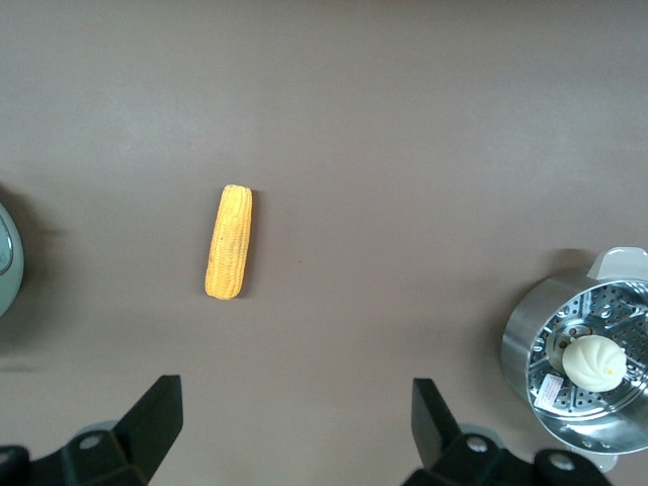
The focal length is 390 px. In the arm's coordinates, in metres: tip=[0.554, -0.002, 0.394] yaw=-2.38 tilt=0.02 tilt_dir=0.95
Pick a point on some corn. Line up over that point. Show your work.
Corn: at (230, 238)
Spot straight below the gripper: (321, 253)
Gap right in the image ~ -0.117 m
Gap up in the image ~ 0.027 m
Image right, in the arm's axes = (cos(yaw), sin(yaw)) = (cos(-2.38), sin(-2.38)) = (-0.724, -0.690)
Image up, in the arm's axes = (-sin(yaw), cos(yaw)) = (0.690, -0.724)
Move = gap right * image right + gap up * image up = -0.117 * (-0.724, -0.690) + 0.027 * (0.690, -0.724) = (0.103, 0.061) m
New position = tip + move = (0.554, -0.002) + (0.103, 0.061) = (0.657, 0.059) m
Length of the move = sqrt(0.103**2 + 0.061**2) = 0.120 m
Lined up already (within 0.02 m)? 0.120 >= 0.02, so no
